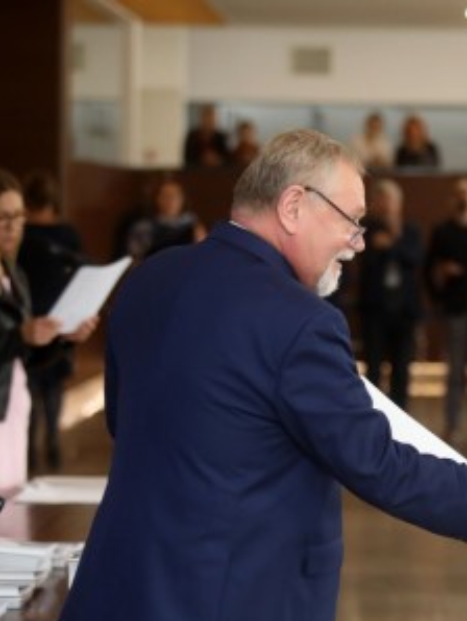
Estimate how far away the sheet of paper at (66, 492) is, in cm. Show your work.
Opposite edges: (20, 490), (105, 489)
Actual size ≈ 21.5 cm
Size in pixels = √((105 − 20)² + (490 − 489)²) = 85 px
Focal length ≈ 2200 px
Depth = focal length × actual size ÷ size in pixels = 2200 × 21.5 ÷ 85 = 556.5 cm
